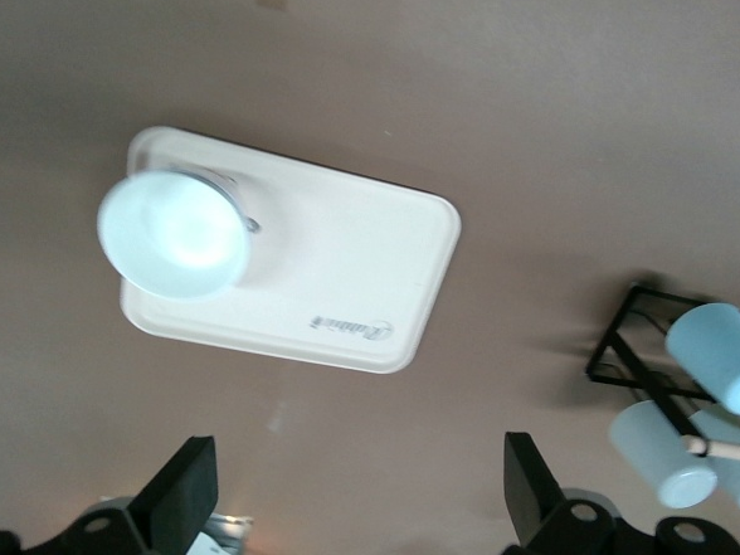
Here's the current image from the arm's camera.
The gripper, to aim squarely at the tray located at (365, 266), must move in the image up.
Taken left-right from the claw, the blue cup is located 0.302 m right.
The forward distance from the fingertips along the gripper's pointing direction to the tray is 0.344 m.
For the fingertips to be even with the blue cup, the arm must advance 0.256 m.
